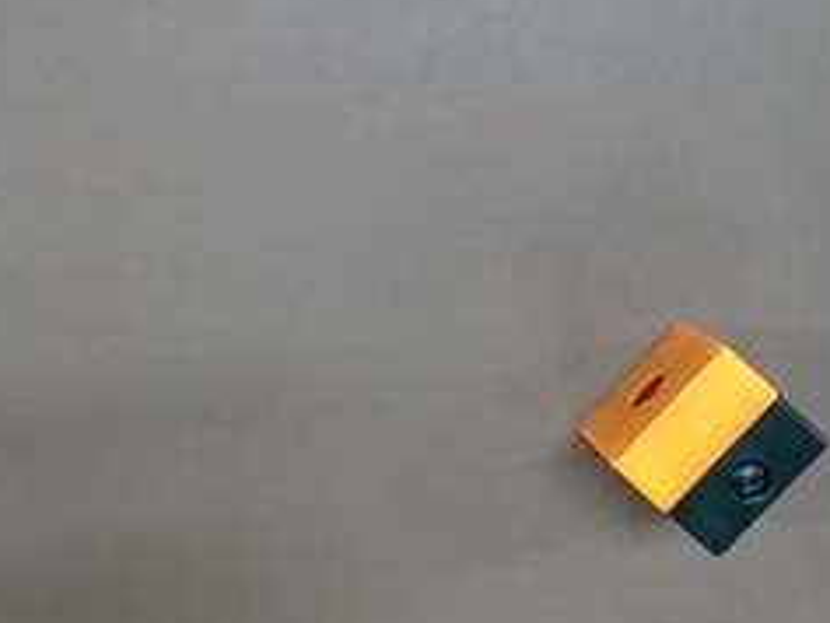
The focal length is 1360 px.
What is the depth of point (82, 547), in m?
0.675
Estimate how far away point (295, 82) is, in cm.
64.1
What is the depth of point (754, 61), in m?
0.635
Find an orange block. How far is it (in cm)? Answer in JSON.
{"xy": [691, 397], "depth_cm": 58.3}
